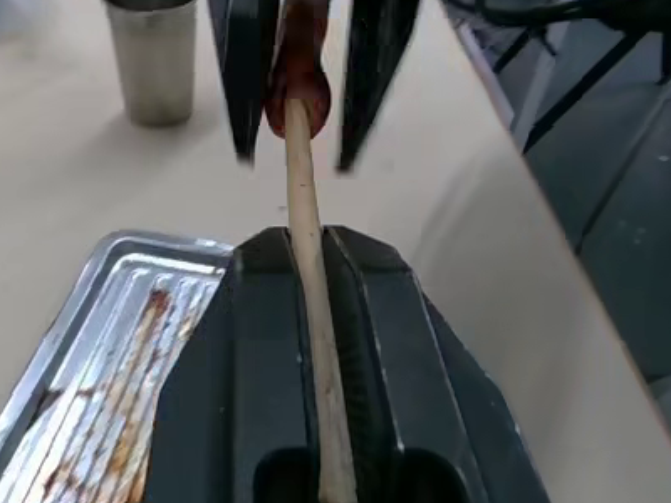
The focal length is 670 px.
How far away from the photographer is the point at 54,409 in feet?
0.866

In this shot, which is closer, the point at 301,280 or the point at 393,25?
the point at 301,280

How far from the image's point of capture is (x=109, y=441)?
10.10 inches

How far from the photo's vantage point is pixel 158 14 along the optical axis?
0.373 metres

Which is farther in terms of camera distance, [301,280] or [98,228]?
[98,228]

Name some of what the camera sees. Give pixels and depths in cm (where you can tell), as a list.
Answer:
- sausage (299, 46): 13.9 cm
- wooden skewer (312, 290)
- grey metal cup (153, 46): 38.8 cm

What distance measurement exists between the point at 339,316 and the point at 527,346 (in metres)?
0.257

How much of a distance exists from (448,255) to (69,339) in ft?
0.635

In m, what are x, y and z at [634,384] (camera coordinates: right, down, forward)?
(0.130, 0.058, 0.308)

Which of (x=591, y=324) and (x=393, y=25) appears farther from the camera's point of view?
(x=591, y=324)

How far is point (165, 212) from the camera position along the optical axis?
36.4 centimetres

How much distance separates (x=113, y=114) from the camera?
432 mm

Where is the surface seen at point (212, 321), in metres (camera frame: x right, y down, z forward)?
(-0.014, 0.008, 0.073)

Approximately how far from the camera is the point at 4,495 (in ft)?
0.776

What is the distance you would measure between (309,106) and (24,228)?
0.885 feet

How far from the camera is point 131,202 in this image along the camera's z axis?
36.8cm

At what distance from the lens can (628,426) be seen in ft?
0.958
